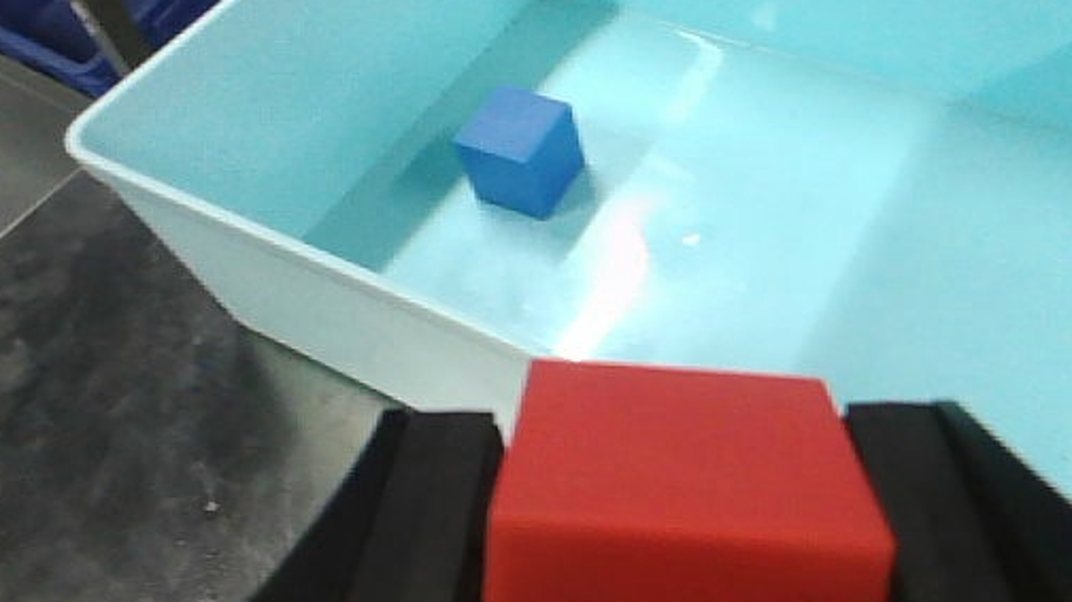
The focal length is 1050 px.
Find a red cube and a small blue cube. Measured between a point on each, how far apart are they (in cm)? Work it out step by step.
Red cube: pixel (692, 549), depth ≈ 8.7 cm
Small blue cube: pixel (517, 145), depth ≈ 40.2 cm
Difference in the image plane ≈ 7.5 cm
Depth difference = 40.2 - 8.7 = 31.5 cm
Distance = √(difference in the image plane² + depth difference²) = √(7.5² + 31.5²) = 32.4 cm
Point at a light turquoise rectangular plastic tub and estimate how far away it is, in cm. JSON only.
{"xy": [905, 109], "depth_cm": 43.4}
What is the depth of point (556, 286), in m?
0.393
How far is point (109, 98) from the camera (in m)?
0.346
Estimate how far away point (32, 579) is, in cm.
35.9
